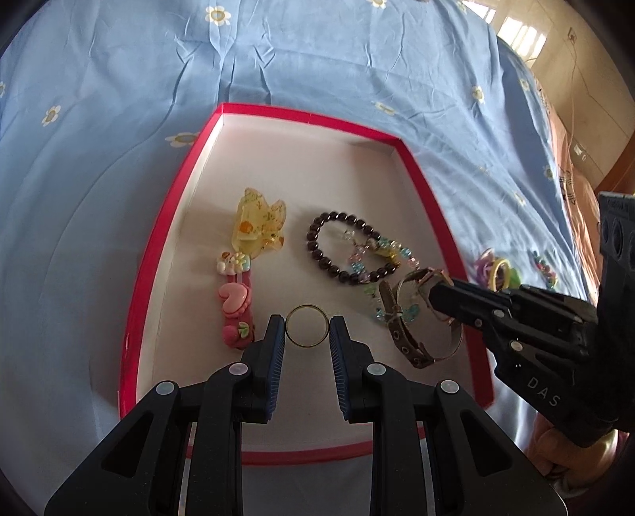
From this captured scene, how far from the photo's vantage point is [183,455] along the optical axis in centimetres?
5.2

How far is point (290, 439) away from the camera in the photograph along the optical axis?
104 mm

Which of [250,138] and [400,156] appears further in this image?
[400,156]

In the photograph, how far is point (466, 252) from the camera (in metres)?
0.213

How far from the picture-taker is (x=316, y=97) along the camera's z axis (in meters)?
0.292

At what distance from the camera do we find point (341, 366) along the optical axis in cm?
8.4

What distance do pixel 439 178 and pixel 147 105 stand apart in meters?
0.413

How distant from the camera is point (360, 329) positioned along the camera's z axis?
14.7 cm

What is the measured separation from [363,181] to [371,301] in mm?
125

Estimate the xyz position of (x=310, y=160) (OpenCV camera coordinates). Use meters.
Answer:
(0.005, -0.097, 0.223)

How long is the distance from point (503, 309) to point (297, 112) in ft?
0.832

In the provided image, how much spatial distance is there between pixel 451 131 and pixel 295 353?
0.496 m

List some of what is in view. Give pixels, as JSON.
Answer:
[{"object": "peach-coloured cloth", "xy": [584, 191]}]

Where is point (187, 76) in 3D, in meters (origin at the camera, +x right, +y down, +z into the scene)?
(-0.178, -0.278, 0.258)

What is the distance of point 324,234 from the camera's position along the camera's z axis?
0.180 meters

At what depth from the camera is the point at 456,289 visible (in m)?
0.125

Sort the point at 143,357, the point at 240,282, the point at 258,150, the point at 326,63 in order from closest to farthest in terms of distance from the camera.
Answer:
the point at 143,357 < the point at 240,282 < the point at 258,150 < the point at 326,63

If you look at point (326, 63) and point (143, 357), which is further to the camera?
point (326, 63)
